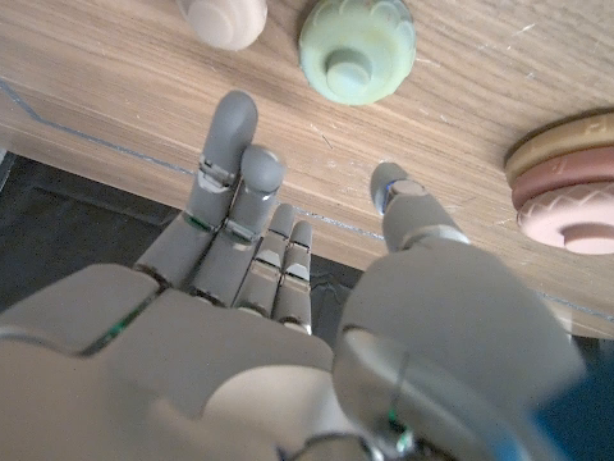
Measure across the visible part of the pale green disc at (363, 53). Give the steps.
Physical size ≈ 6.1 cm
Edges: (299, 53), (415, 53)
Size in pixels = 415 - 299 = 116 px
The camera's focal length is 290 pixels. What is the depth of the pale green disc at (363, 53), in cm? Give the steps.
Depth = focal length · physical size / size in pixels = 290 · 6.1 / 116 = 15.2 cm
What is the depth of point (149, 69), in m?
0.242
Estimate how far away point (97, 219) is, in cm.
63.7
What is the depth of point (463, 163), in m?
0.240
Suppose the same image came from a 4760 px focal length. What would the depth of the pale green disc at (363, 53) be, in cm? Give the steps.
Depth = focal length · physical size / size in pixels = 4760 · 6.1 / 116 = 250.3 cm
